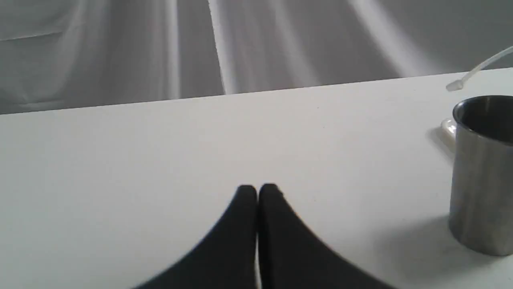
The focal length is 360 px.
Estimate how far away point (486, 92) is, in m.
0.599
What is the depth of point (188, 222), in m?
0.393
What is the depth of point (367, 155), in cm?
47.2
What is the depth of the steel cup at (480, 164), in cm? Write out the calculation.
Physical size ≈ 13.9 cm
Endpoints: (480, 96), (480, 253)
Apparent size = 253 − 96 = 157 px
Depth = focal length × physical size / apparent size = 360 × 13.9 / 157 = 31.9 cm
